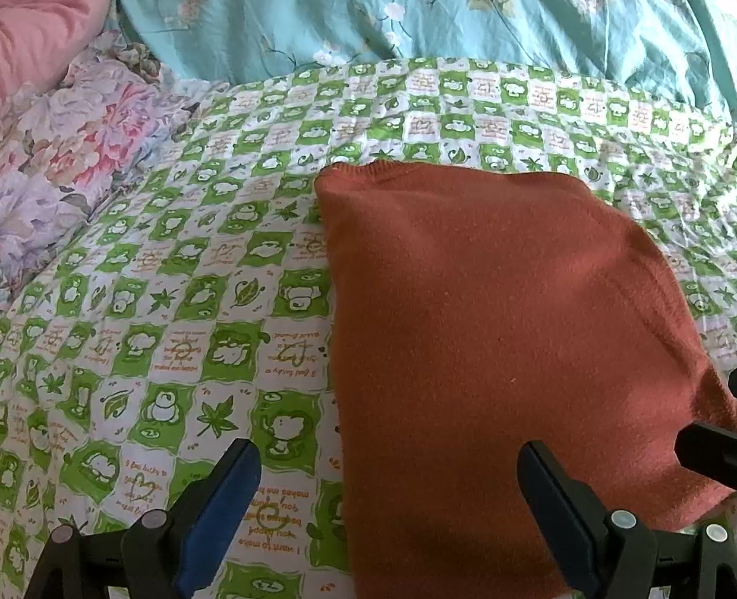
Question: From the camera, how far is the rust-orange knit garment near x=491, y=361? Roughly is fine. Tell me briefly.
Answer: Estimated at 15 centimeters.

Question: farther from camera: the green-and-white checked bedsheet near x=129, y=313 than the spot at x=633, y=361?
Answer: Yes.

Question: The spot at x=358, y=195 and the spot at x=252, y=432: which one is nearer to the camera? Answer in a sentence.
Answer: That would be the spot at x=252, y=432.

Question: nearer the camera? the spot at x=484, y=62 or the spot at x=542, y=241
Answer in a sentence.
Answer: The spot at x=542, y=241 is in front.

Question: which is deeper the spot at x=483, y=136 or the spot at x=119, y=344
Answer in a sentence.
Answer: It's the spot at x=483, y=136.

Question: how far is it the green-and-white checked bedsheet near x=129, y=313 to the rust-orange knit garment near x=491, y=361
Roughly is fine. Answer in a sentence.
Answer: The distance is about 26 centimeters.

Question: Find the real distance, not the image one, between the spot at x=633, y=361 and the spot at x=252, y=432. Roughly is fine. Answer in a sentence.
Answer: I get 20 centimeters.

